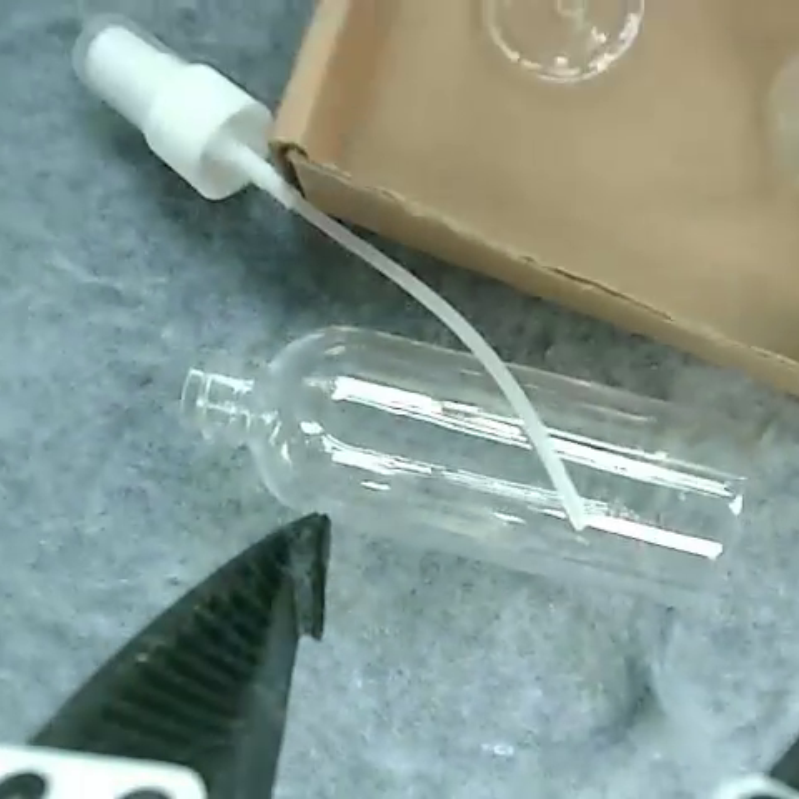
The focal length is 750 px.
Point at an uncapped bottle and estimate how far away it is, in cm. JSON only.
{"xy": [478, 458], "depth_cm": 17.8}
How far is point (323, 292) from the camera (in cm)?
17.7
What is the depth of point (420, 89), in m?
0.175
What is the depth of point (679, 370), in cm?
17.8
